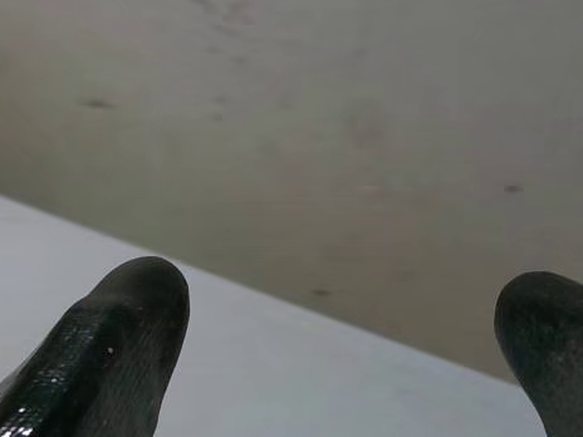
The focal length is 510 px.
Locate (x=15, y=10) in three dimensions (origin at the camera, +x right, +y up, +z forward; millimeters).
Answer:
(-443, 334, 855)

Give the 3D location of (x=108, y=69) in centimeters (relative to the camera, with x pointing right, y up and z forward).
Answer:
(-27.9, 22.7, 80.5)

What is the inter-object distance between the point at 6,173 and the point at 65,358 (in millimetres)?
1006

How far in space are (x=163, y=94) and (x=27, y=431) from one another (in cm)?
77.1

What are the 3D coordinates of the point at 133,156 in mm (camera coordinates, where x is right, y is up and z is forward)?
(-244, 96, 810)

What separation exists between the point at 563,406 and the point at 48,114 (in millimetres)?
922

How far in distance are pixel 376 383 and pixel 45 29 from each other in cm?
78.2

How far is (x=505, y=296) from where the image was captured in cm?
9.7

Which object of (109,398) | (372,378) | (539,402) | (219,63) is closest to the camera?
(109,398)

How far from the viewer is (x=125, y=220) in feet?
2.744

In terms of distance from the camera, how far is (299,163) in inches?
29.64

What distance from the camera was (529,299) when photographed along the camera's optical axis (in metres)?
0.090

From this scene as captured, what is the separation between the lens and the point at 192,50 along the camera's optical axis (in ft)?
2.511

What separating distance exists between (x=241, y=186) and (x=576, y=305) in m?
0.706

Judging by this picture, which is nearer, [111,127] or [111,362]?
[111,362]

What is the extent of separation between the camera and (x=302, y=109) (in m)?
0.740

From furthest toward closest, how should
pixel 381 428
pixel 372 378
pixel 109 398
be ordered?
1. pixel 372 378
2. pixel 381 428
3. pixel 109 398

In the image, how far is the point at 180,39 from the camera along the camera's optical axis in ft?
2.519

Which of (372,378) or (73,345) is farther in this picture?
(372,378)

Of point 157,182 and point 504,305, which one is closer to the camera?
point 504,305

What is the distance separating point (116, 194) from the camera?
2.736ft

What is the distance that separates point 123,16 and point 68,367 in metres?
0.822

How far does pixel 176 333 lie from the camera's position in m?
0.094
